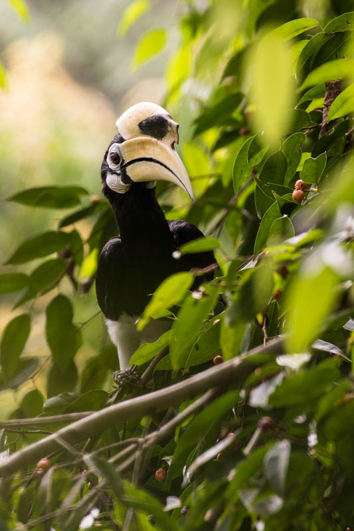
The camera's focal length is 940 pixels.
Measure the dark leaf @ (50, 196) for me, longest side. In feet, please.

0.4 feet

Measure the green leaf @ (272, 87) for me, longest side. In feet, please.

0.3 feet

From where this photo was taken, how far away is the green leaf @ (272, 87) in feet?

2.3 feet

I'd like the distance from the camera to the bird. In feet, please.

4.5 feet

Let me know the depth of the dark leaf @ (50, 196). In feet, please.

4.4 feet

